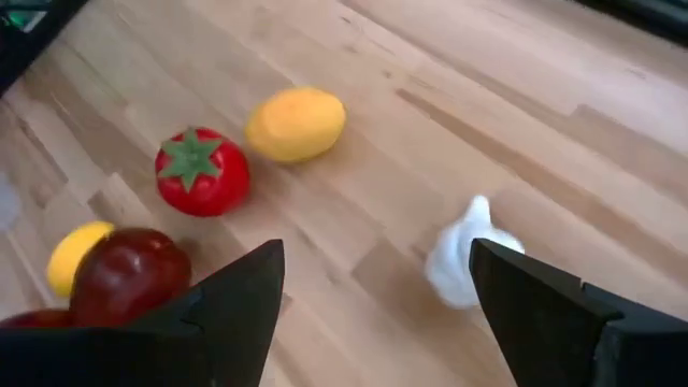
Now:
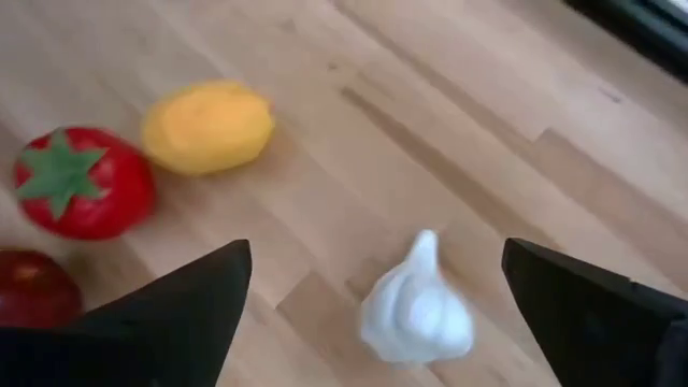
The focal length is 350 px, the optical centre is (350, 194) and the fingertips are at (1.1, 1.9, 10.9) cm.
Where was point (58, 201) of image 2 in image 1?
[187, 179]
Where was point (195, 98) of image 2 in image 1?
[286, 98]
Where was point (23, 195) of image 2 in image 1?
[163, 176]
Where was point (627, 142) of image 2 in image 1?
[657, 110]
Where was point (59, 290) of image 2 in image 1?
[176, 262]
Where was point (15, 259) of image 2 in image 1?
[147, 235]
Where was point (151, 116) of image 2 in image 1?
[252, 116]
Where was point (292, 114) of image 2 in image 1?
[357, 113]
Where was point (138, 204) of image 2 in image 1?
[238, 189]
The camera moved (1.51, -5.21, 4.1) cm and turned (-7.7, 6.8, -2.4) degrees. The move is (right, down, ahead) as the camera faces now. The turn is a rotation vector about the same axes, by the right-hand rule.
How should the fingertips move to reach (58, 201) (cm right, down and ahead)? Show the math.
Match in image 1: (187, 179)
Lens distortion: small
With the camera's turn undone = (187, 179) rotated by (7.7, -6.8, 2.4) degrees = (132, 120)
Shift in y = 120 − 201 = -81 px
Pixels from centre = 120 − 194 = -74 px
Depth = (focal length × move down − pixels from centre × move ahead) ÷ shift = (350 × (-5.21) − (-74) × 4.1) ÷ (-81) = (-1823.5 − (-303.4)) ÷ (-81) = -1520.1 ÷ (-81) = 18.8 cm
Right of the camera ≈ -15.9 cm
Down from the camera ≈ 0.4 cm
From the fingertips = (right, down, depth) − fingertips = (-15.9, 0.4, 18.8) − (1.1, 1.9, 10.9) = (-17.0, -1.5, 7.9) cm
Between the fingers? no
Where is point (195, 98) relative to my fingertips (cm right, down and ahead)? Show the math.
Match in image 1: (286, 98)
Lens distortion: small
With the camera's turn undone = (286, 98) rotated by (7.7, -6.8, 2.4) degrees = (243, 38)
Shift in y = 38 − 98 = -60 px
Pixels from centre = 38 − 194 = -156 px
Depth = (focal length × move down − pixels from centre × move ahead) ÷ shift = (350 × (-5.21) − (-156) × 4.1) ÷ (-60) = (-1823.5 − (-639.6)) ÷ (-60) = -1183.9 ÷ (-60) = 19.7 cm
Right of the camera ≈ -8.9 cm
Down from the camera ≈ -5.5 cm
From the fingertips = (right, down, depth) − fingertips = (-8.9, -5.5, 19.7) − (1.1, 1.9, 10.9) = (-10.0, -7.4, 8.8) cm
Between the fingers? no
